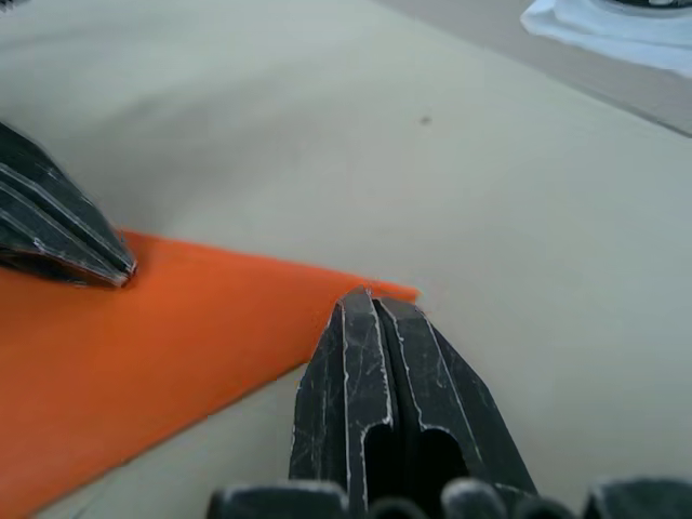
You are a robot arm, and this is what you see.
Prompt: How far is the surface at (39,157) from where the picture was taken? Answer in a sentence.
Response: In camera coordinates, the surface at (39,157) has a depth of 4.6 in.

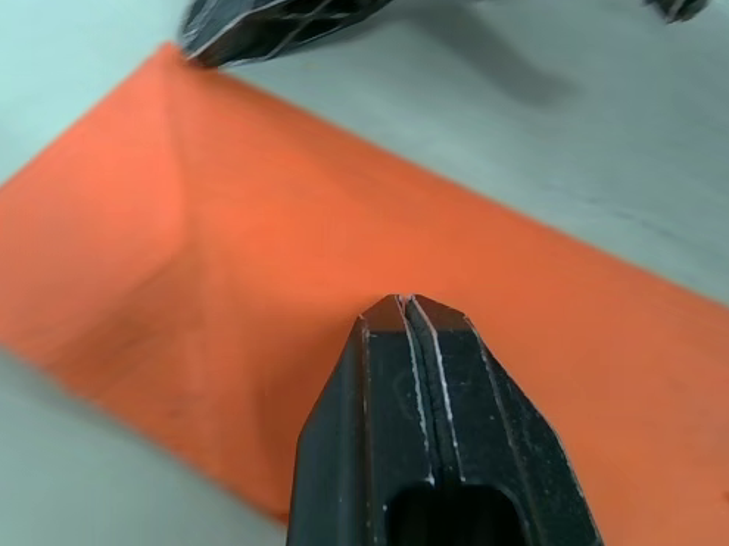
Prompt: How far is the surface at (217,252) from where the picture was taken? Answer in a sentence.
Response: In camera coordinates, the surface at (217,252) has a depth of 4.0 in.

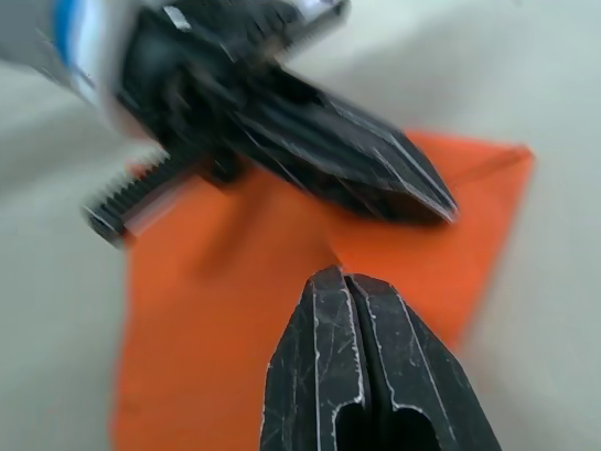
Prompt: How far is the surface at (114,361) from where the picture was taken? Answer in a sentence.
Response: In camera coordinates, the surface at (114,361) has a depth of 5.3 in.

